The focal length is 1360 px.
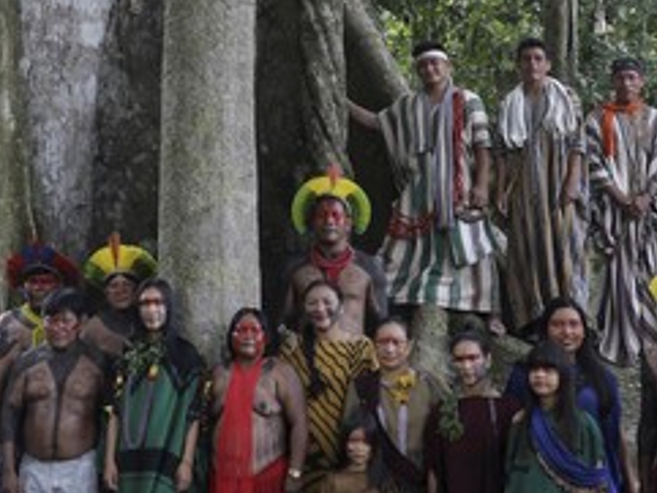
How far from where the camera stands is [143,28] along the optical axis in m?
8.13

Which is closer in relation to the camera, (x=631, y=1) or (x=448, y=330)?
(x=448, y=330)

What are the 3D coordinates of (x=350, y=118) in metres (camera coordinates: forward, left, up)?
(8.05, -0.12, 0.75)

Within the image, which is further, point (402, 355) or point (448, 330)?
point (448, 330)

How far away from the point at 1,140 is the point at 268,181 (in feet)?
5.14

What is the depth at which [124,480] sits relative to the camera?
5.86m

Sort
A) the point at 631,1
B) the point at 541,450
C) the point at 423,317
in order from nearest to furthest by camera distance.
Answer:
the point at 541,450 < the point at 423,317 < the point at 631,1

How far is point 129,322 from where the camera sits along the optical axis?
253 inches

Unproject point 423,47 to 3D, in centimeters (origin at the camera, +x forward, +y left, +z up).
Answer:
(737, -50, 106)

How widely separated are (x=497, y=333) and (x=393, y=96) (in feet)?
5.07

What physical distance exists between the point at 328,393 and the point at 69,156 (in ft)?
8.37

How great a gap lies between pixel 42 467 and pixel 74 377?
16.8 inches

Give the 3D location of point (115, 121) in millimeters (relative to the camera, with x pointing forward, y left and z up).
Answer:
(7953, 1251, 739)

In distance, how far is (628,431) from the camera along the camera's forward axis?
7.55 metres

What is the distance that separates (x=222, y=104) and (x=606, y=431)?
90.4 inches

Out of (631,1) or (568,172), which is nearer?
(568,172)

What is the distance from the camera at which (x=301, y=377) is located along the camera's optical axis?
6128 millimetres

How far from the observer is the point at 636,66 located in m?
7.71

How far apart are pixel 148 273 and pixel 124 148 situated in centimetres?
126

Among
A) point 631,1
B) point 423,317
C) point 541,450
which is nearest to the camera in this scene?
point 541,450

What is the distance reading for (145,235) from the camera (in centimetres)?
778

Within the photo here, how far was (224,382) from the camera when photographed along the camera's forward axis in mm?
5963

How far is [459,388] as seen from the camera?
6359mm
